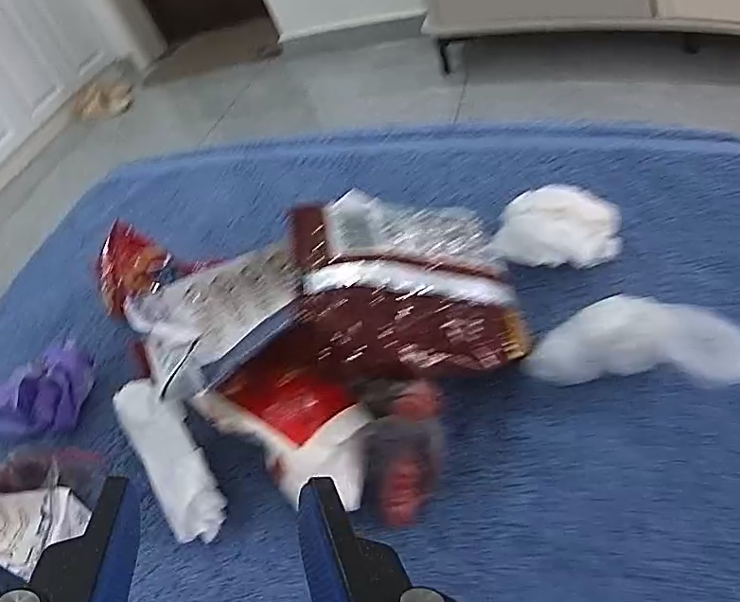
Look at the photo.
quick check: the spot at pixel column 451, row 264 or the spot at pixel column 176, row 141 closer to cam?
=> the spot at pixel column 451, row 264
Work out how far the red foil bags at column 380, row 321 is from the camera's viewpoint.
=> approx. 22.6 cm
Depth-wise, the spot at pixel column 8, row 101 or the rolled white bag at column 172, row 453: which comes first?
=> the rolled white bag at column 172, row 453
